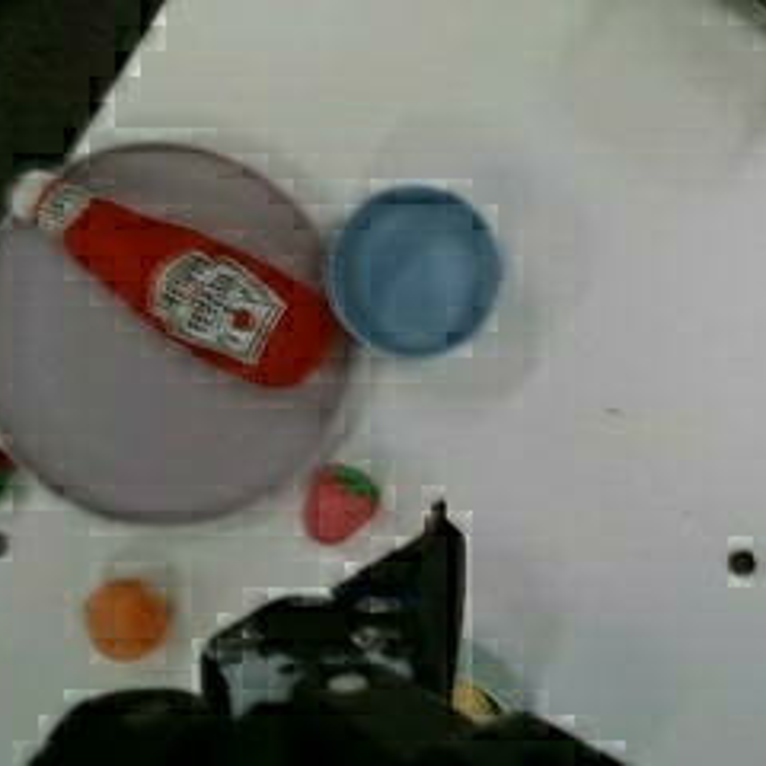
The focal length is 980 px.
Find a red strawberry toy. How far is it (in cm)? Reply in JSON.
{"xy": [343, 502], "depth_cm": 60.2}
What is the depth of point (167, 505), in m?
0.622
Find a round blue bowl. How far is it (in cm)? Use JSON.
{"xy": [413, 266], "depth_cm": 61.7}
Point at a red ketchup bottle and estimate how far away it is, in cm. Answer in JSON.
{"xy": [228, 307], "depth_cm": 57.7}
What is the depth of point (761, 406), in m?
0.646
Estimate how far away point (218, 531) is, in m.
0.624
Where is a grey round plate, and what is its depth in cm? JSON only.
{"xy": [164, 442], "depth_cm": 62.2}
